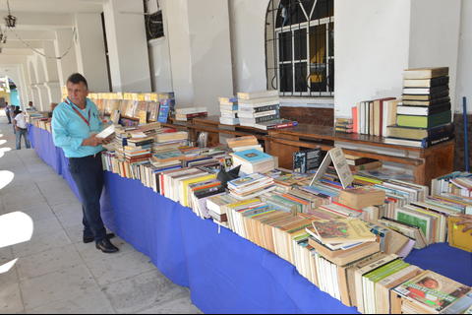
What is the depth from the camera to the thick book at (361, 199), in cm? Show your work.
Edges: (337, 198), (385, 198)
Physical size across the view ≈ 24.3 cm
Size in pixels = 385 - 337 = 48 px
Focal length ≈ 350 px
Depth = focal length × physical size / size in pixels = 350 × 24.3 / 48 = 177.2 cm
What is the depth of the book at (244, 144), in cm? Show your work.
Edges: (227, 144), (260, 144)
Physical size across the view ≈ 26.5 cm
Size in pixels = 260 - 227 = 33 px
Depth = focal length × physical size / size in pixels = 350 × 26.5 / 33 = 281.1 cm
